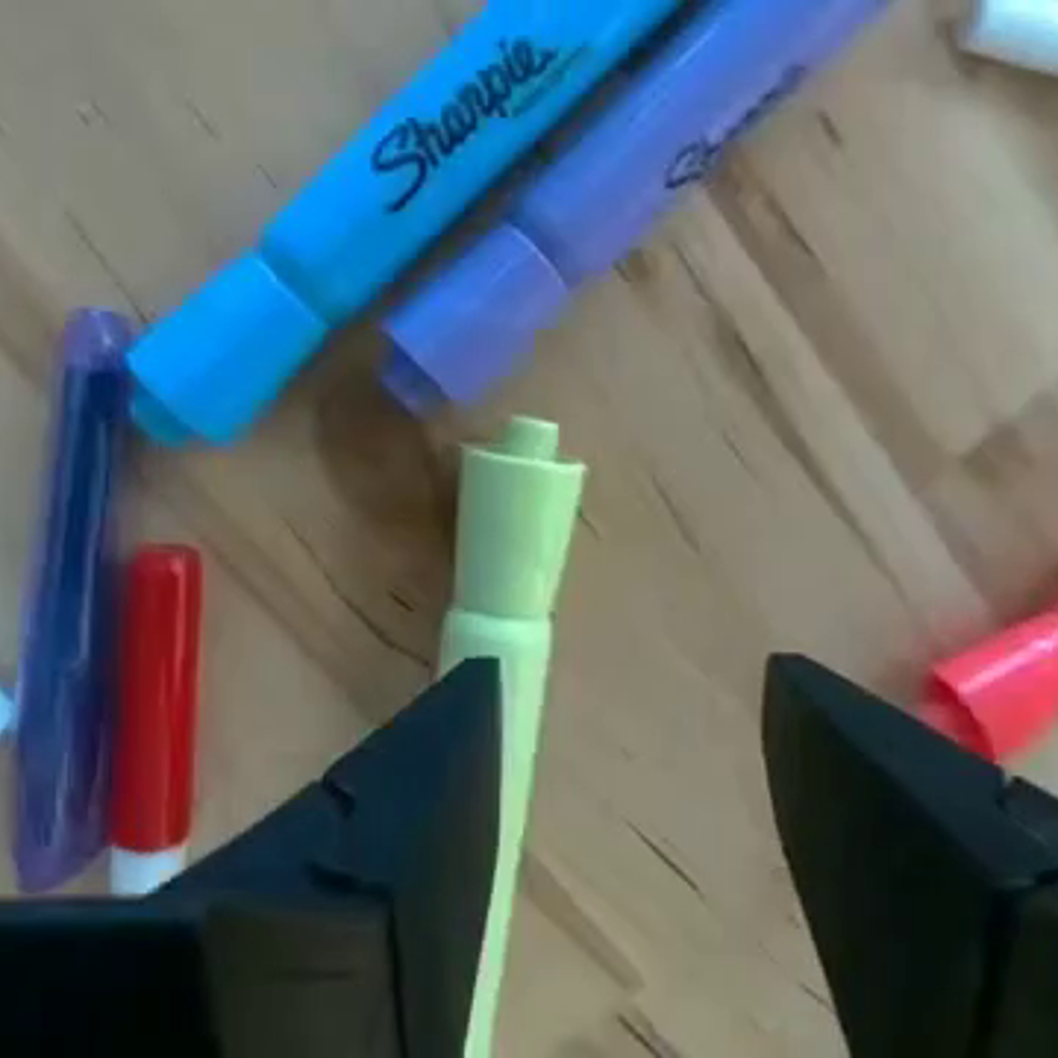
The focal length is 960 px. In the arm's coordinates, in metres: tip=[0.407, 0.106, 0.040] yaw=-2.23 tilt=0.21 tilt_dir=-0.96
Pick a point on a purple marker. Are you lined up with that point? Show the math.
Purple marker: pixel (742, 57)
Going straight down, the gripper lands at: (600, 597)
Gap right in the picture ≈ 0.017 m
Gap up in the picture ≈ 0.079 m
Picture right, in the arm's axes = (cos(yaw), sin(yaw)) = (cos(-2.23), sin(-2.23)) = (-0.612, -0.790)
Picture up, in the arm's axes = (-sin(yaw), cos(yaw)) = (0.790, -0.612)
Move = gap right · picture right + gap up · picture up = 0.017 · (-0.612, -0.790) + 0.079 · (0.790, -0.612) = (0.052, -0.062) m
New position = tip + move = (0.407, 0.106) + (0.052, -0.062) = (0.459, 0.044) m
Length of the move = √(0.052² + (-0.062)²) = 0.081 m
Lined up (within 0.02 m)? 0.081 ≥ 0.02, so no
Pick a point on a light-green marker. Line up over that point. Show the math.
Light-green marker: pixel (518, 509)
Going straight down, the gripper lands at: (600, 597)
Gap right in the picture ≈ -0.014 m
Gap up in the picture ≈ 0.017 m
Picture right, in the arm's axes = (cos(yaw), sin(yaw)) = (cos(-2.23), sin(-2.23)) = (-0.612, -0.790)
Picture up, in the arm's axes = (-sin(yaw), cos(yaw)) = (0.790, -0.612)
Move = gap right · picture right + gap up · picture up = -0.014 · (-0.612, -0.790) + 0.017 · (0.790, -0.612) = (0.022, 0.001) m
New position = tip + move = (0.407, 0.106) + (0.022, 0.001) = (0.429, 0.107) m
Length of the move = √(0.022² + 0.001²) = 0.022 m
Lined up already (within 0.02 m)? 0.022 ≥ 0.02, so no
